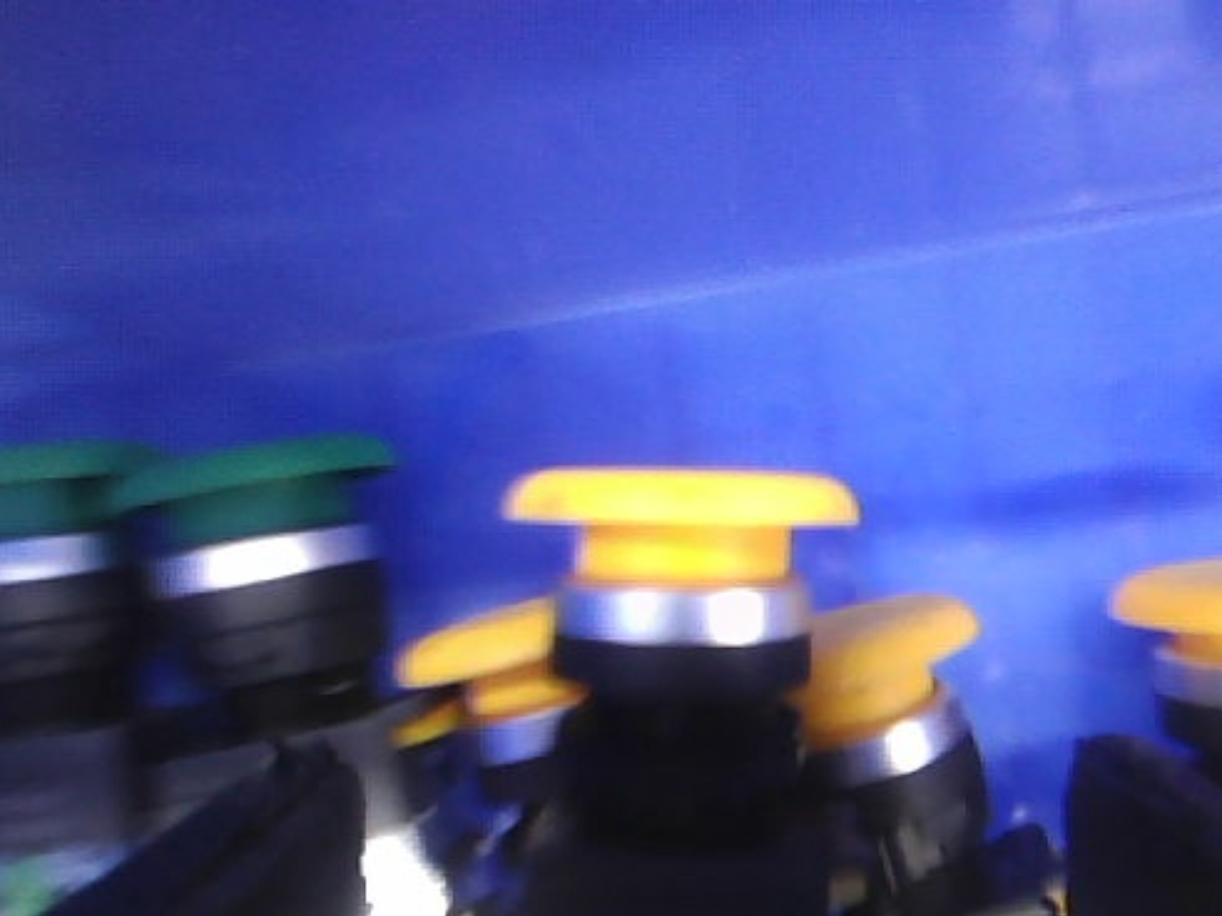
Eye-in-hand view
If you rotated this photo by 180 degrees, would the green-capped button at (275,486) be the higher of the two, compared with the yellow button at (877,648)? Answer in JSON.
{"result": "no"}
An arrow in the image starts at the green-capped button at (275,486) and ends at the yellow button at (877,648). Ignoring vertical movement, which way does it point, left or right? Answer in JSON.
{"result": "right"}
Reading the photo as a north-up map, which of the green-capped button at (275,486) or the yellow button at (877,648) would you reach first when walking in from its southern edge? Answer in JSON.
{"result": "the yellow button"}
If I drag the green-capped button at (275,486) straight toward the yellow button at (877,648), which way does it move in the image, left or right? Answer in JSON.
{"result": "right"}
